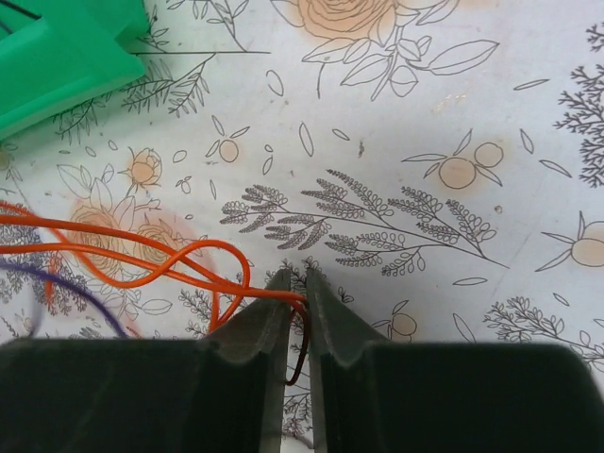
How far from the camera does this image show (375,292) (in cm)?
14.4

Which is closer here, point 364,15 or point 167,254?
point 364,15

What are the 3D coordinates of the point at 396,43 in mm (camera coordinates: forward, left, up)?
(123, -32, 63)

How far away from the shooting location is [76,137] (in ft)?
0.606

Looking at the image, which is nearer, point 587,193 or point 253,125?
point 587,193

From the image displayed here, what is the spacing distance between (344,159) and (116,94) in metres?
0.113

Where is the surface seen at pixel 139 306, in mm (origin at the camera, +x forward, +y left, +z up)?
(194, 86, -40)

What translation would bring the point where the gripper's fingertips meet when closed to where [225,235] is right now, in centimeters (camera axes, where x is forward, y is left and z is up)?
(1.5, 3.3, 1.7)

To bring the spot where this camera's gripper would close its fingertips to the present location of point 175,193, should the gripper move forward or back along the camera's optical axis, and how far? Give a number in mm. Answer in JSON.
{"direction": "forward", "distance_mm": 20}

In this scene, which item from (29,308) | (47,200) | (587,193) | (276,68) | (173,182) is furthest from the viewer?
(29,308)

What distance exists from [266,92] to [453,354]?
0.428 feet

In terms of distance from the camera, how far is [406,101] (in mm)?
126

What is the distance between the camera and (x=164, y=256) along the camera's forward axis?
0.180m

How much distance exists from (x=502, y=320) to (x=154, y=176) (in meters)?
0.156

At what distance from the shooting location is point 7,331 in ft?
0.802

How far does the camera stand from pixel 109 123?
17.5 centimetres

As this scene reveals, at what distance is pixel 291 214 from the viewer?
0.150 m

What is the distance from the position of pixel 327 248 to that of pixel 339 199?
0.020 metres

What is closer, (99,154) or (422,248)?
(422,248)

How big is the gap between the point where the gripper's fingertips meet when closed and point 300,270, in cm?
0.6

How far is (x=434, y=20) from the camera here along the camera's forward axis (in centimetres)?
11.8

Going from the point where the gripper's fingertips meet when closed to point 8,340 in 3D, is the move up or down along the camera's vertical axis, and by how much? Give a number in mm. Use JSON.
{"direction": "down", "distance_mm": 55}

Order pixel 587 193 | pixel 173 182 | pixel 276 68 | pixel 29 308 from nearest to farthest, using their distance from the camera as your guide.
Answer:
pixel 587 193, pixel 276 68, pixel 173 182, pixel 29 308

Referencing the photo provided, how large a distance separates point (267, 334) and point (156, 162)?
119mm

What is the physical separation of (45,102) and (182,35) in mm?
60

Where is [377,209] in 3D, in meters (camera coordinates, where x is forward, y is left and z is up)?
(0.137, -0.028, 0.008)

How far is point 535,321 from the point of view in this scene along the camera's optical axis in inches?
4.93
